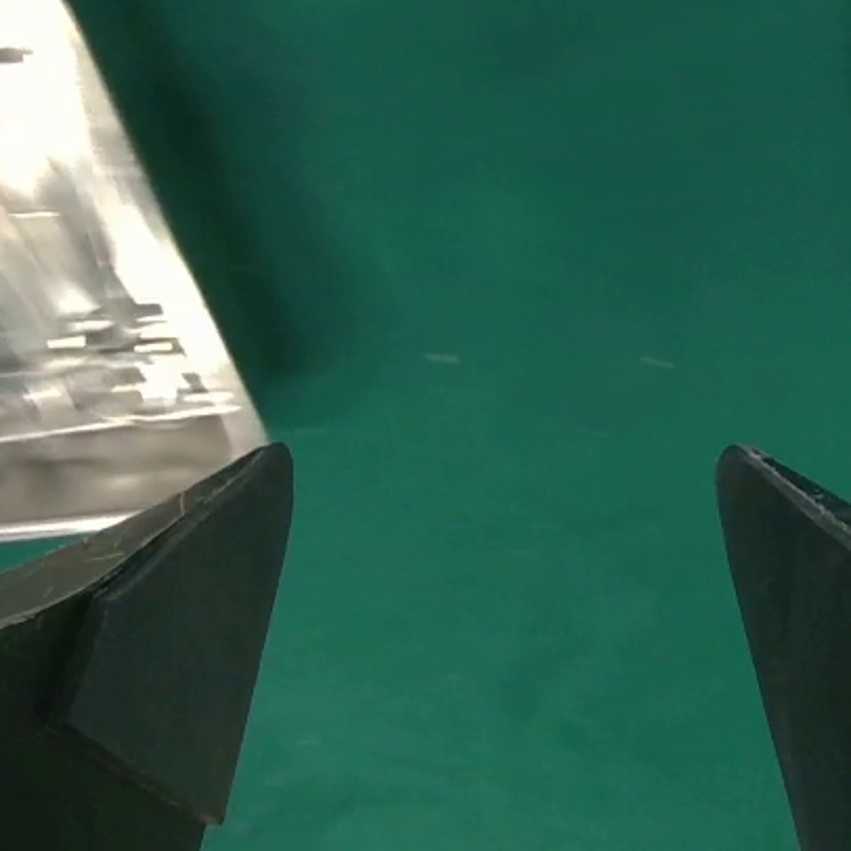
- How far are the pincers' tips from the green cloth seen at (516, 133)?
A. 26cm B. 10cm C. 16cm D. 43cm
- B. 10cm
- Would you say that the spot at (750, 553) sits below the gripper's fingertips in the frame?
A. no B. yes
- B. yes
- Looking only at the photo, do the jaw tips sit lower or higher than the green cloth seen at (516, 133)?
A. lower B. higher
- A. lower
